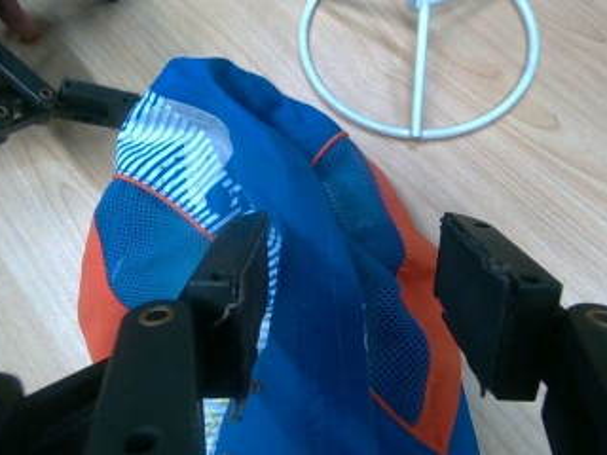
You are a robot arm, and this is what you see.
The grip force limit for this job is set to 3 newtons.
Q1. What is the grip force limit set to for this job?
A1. The grip force limit is set to 3 newtons.

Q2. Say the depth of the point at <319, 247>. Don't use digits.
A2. twelve centimetres

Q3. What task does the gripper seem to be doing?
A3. It seems to be handling or picking up a piece of cloth.

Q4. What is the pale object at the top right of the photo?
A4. A round wire frame

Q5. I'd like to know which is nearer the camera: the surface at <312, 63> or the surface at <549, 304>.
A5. the surface at <549, 304>

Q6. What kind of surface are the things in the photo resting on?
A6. A light wood-grain surface

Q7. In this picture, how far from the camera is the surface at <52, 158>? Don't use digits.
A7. twenty-four centimetres

